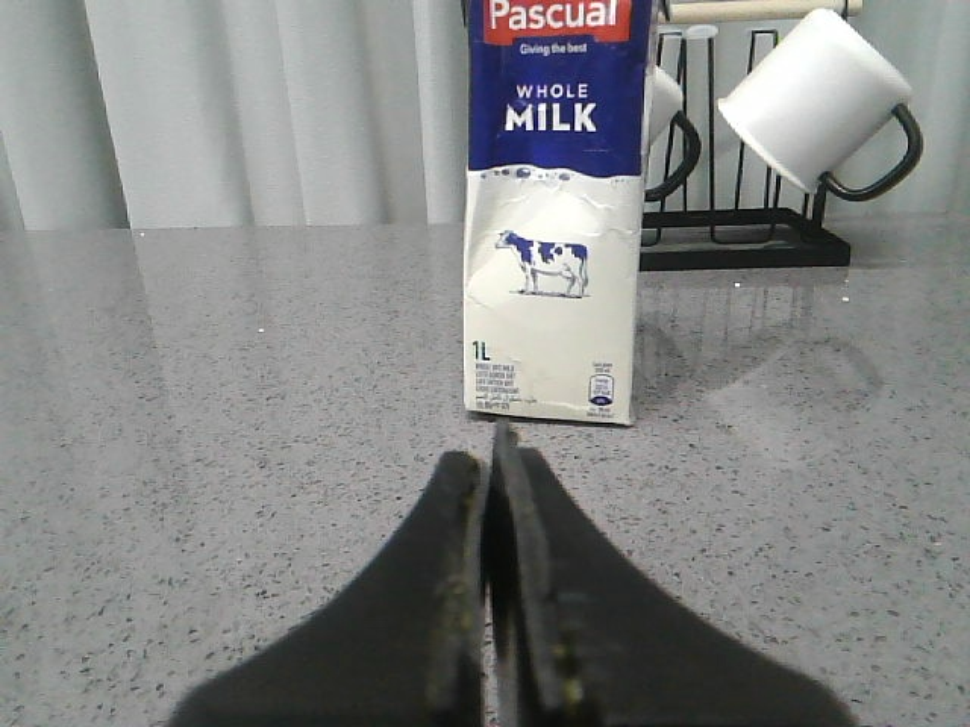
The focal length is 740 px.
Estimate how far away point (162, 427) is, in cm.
34.8
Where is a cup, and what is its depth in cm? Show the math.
Pixel: (823, 91)
Opposite edges: (768, 54), (895, 182)
Size in pixels = sqrt((895 - 768)**2 + (182 - 54)**2) = 180 px
Physical size ~ 11.5 cm
Distance = focal length * physical size / size in pixels = 740 * 11.5 / 180 = 47.3 cm
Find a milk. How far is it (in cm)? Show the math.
Pixel: (553, 212)
Opposite edges: (468, 208), (642, 212)
Size in pixels = sqrt((642 - 468)**2 + (212 - 208)**2) = 174 px
Physical size ~ 6.9 cm
Distance = focal length * physical size / size in pixels = 740 * 6.9 / 174 = 29.3 cm
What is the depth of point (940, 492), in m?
0.278
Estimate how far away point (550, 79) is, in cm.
28.1
